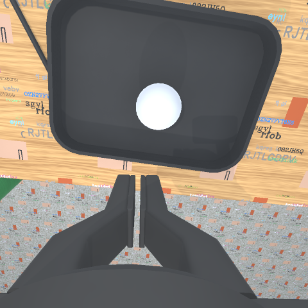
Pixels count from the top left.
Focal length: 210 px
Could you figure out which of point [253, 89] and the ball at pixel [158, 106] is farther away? Point [253, 89].
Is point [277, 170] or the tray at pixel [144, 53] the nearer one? The tray at pixel [144, 53].
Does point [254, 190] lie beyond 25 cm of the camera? Yes.
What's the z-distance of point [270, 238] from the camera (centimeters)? 147.4 cm.
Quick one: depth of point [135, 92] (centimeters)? 27.9 cm.
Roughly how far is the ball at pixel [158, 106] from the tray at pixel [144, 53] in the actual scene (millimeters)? 81 mm.
